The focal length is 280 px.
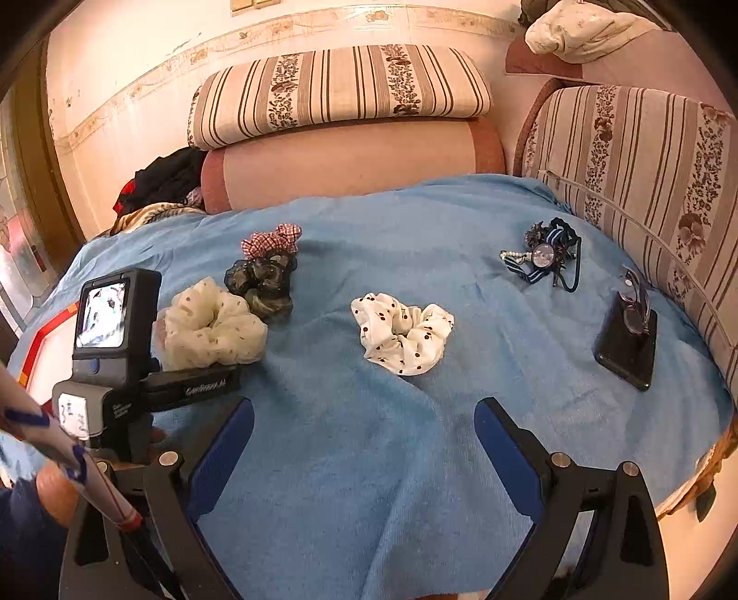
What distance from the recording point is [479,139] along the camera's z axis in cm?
56.4

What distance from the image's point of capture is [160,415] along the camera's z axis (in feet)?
0.695

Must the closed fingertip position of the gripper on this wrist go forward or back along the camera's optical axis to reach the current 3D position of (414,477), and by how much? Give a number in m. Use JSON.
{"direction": "forward", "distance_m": 0.026}

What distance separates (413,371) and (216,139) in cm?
67.9

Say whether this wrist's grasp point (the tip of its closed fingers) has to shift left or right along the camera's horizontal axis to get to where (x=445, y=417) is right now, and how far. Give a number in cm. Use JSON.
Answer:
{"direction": "right", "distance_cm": 5.5}

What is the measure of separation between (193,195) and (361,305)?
72.1cm

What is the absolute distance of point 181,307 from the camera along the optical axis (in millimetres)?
237

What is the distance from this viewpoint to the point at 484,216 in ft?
1.428

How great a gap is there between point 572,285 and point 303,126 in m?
0.635

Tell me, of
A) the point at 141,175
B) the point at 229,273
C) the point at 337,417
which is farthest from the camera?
the point at 141,175

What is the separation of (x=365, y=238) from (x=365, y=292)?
0.420 feet

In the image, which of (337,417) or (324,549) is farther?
(337,417)

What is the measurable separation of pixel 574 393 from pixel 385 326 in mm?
176

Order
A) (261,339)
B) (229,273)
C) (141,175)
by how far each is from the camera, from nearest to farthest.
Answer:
(261,339) < (229,273) < (141,175)

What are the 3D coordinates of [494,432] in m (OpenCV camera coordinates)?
(0.049, 0.042, 0.091)

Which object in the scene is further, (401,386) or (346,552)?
(401,386)

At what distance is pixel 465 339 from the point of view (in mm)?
255

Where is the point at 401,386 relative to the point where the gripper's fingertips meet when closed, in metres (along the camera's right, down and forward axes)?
(0.028, 0.016, 0.085)

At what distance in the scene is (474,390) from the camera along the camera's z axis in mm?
212

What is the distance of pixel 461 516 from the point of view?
0.138 metres

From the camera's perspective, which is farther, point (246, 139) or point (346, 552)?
point (246, 139)

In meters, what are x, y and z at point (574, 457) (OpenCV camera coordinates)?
(0.158, 0.105, 0.150)

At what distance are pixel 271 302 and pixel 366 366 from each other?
0.408 feet

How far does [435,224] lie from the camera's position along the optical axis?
16.98 inches

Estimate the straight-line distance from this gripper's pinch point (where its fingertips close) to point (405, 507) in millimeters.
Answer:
81

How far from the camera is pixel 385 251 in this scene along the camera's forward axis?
0.382 m

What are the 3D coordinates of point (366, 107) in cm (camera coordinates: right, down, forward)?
(0.6, -45.0, 48.3)
